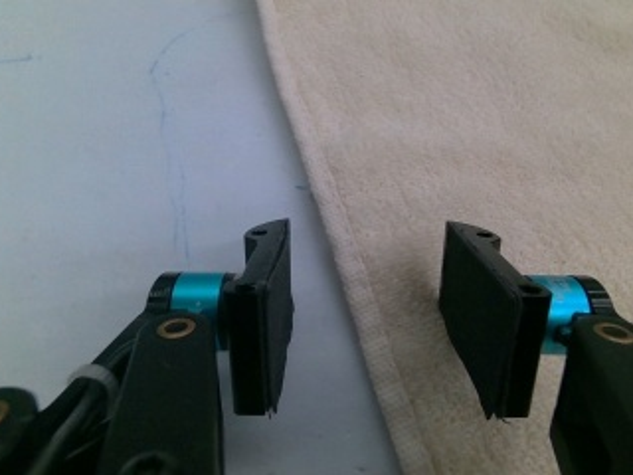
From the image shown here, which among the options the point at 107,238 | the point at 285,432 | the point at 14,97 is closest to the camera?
the point at 285,432

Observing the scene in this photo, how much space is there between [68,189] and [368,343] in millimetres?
94

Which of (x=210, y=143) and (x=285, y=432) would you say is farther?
(x=210, y=143)

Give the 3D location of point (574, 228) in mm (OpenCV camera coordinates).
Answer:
(77, -3, 126)

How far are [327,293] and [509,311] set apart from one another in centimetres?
5.3

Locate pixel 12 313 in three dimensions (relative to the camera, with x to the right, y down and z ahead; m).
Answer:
(-0.074, 0.018, 0.105)

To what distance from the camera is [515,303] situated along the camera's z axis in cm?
6.5

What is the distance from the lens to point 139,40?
154 mm

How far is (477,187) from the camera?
131mm

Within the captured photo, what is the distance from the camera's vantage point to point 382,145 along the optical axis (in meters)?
0.14

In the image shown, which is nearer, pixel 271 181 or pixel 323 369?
pixel 323 369

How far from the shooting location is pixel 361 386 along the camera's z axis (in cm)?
10.1

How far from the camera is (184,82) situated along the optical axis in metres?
0.15

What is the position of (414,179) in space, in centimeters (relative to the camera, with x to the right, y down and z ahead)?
(3.0, -1.8, 13.1)

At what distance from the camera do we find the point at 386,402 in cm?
9.9

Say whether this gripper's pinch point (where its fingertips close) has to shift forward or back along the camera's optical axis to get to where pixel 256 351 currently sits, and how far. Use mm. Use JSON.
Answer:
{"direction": "back", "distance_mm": 42}

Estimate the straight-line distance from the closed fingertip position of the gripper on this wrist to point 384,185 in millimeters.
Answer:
30

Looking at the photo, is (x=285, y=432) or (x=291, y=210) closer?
(x=285, y=432)

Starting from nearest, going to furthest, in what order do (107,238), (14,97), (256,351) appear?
(256,351)
(107,238)
(14,97)

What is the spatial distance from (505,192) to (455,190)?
1.6 centimetres

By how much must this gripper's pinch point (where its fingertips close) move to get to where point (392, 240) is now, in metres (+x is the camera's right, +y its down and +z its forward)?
(0.009, -0.007, 0.007)

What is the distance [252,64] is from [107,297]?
0.304 ft

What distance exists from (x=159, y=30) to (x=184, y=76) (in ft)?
0.09

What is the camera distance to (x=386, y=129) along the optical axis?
140 millimetres

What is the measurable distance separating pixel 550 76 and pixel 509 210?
0.07 m

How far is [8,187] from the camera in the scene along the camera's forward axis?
0.400 ft

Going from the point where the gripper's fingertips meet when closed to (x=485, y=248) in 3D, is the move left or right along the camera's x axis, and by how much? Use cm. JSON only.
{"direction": "right", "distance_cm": 2.0}
